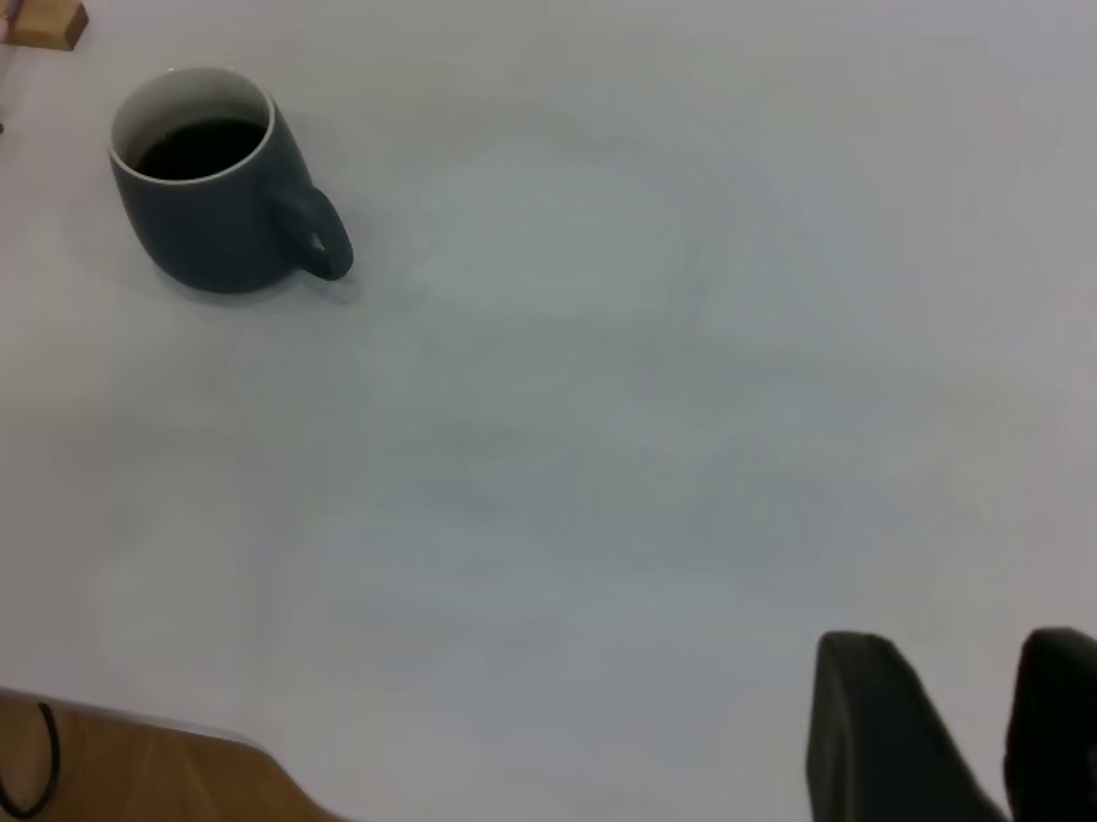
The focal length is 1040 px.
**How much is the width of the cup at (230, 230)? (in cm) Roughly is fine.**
10 cm

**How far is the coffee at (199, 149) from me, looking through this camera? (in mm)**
572 mm

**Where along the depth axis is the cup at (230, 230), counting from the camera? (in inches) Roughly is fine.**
21 in

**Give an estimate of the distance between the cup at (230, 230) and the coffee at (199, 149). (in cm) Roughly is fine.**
7 cm

